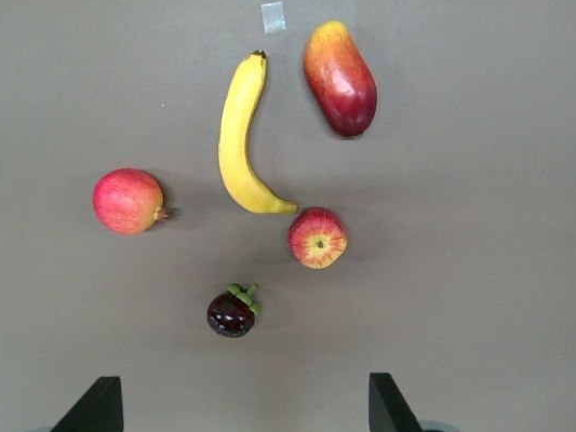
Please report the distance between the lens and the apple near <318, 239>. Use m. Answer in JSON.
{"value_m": 0.474}
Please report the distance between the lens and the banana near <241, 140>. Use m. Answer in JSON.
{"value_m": 0.471}
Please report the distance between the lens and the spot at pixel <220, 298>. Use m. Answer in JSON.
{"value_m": 0.529}
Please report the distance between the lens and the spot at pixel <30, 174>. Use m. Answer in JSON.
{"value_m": 0.519}
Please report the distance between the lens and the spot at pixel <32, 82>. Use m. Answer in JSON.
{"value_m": 0.489}
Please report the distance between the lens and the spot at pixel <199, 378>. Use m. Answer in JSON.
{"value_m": 0.598}
